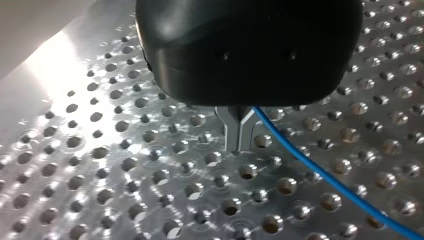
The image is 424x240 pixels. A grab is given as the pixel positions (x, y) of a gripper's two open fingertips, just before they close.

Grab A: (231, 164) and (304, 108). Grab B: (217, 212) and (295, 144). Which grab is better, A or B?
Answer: A

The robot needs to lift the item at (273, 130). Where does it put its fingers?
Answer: [[240, 124], [386, 203]]

